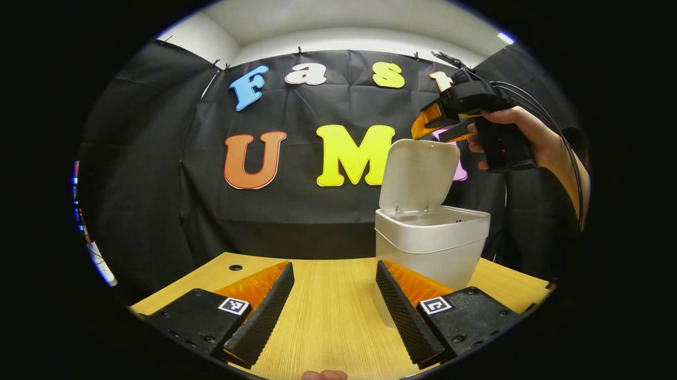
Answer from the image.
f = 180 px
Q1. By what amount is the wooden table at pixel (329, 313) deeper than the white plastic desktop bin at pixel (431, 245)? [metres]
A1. The wooden table at pixel (329, 313) is 0.105 meters farther back.

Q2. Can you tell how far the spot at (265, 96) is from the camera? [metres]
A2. The camera is 0.638 meters from the spot at (265, 96).

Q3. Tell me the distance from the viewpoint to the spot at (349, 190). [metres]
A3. About 0.638 meters.

